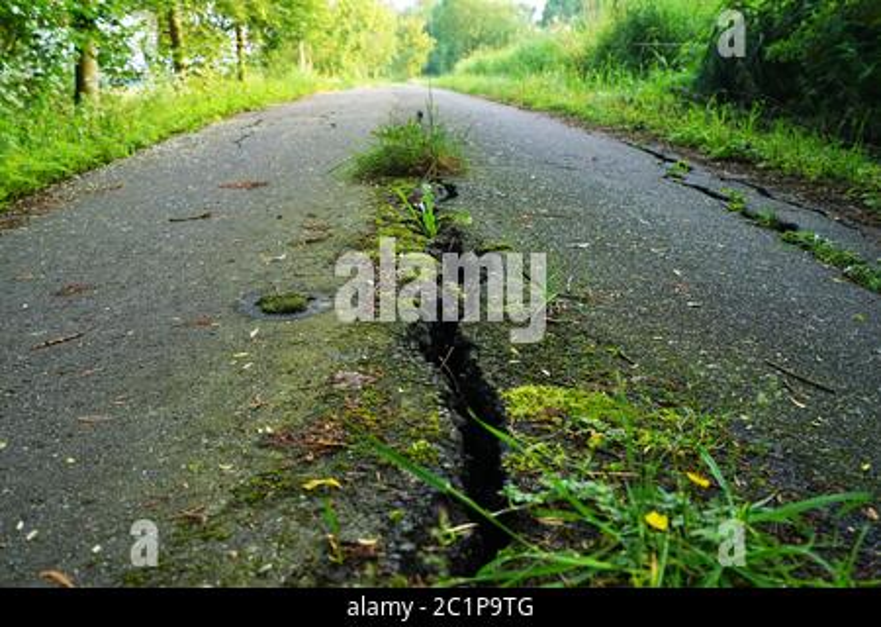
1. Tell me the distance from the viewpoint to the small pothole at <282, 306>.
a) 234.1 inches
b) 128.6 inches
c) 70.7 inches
c
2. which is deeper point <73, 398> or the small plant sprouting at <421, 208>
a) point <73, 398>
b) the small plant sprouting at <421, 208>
b
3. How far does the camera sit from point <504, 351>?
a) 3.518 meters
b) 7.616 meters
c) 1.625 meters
c
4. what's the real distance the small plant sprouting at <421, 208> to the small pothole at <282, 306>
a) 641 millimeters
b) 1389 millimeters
a
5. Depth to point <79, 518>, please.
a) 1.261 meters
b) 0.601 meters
a
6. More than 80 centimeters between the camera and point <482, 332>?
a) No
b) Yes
b
